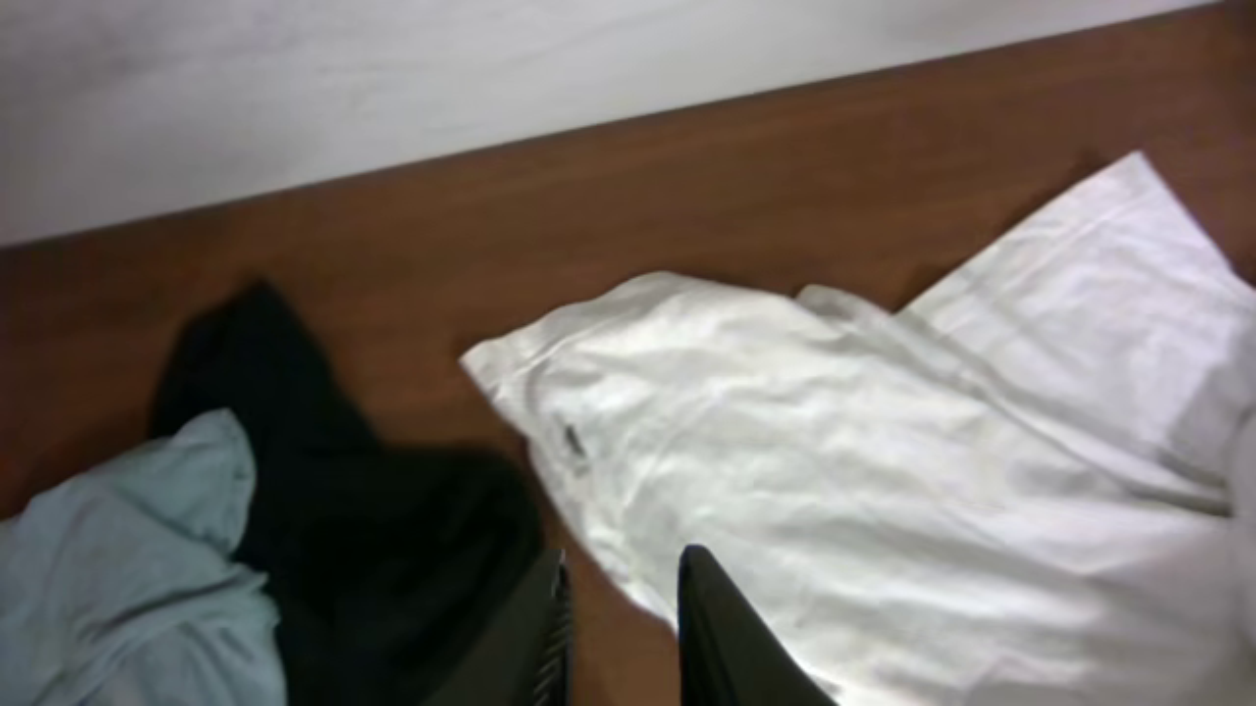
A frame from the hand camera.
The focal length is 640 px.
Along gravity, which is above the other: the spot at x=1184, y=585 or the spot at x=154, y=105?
The spot at x=154, y=105
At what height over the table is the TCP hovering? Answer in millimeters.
Approximately 253 mm
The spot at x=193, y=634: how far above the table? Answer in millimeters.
Approximately 34 mm
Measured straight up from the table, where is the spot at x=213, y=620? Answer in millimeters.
Approximately 35 mm
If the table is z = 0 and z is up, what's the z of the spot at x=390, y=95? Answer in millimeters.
Approximately 63 mm
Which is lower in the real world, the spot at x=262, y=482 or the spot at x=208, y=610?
The spot at x=262, y=482
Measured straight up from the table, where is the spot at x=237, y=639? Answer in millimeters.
Approximately 28 mm
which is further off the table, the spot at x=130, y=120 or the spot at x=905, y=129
The spot at x=130, y=120
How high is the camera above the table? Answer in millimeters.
Approximately 353 mm
